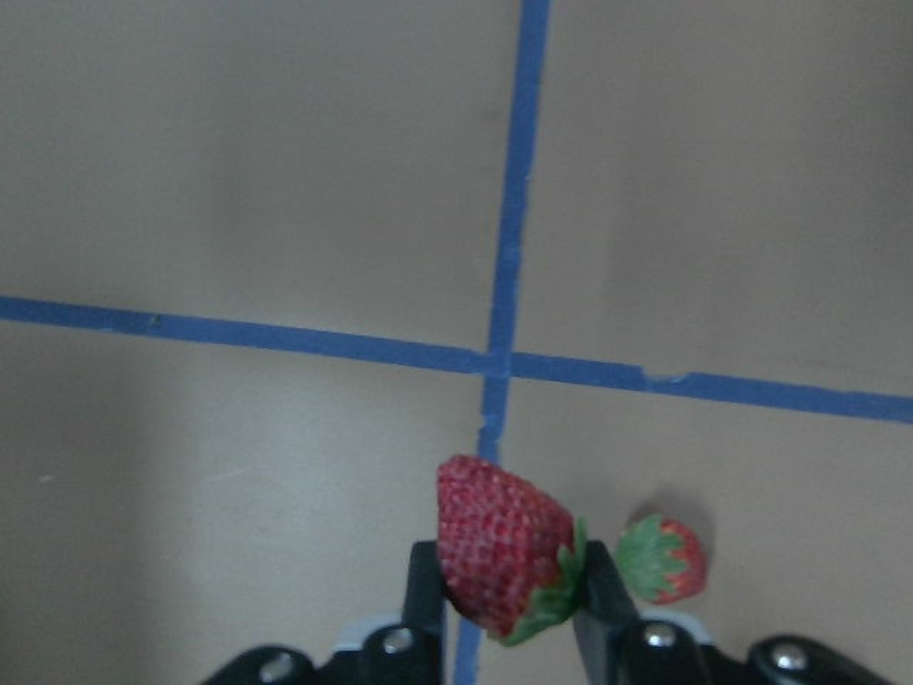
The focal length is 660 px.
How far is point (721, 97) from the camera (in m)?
0.228
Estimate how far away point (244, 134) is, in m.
0.248
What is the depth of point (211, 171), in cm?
25.2
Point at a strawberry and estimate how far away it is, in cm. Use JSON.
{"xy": [511, 548], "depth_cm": 13.5}
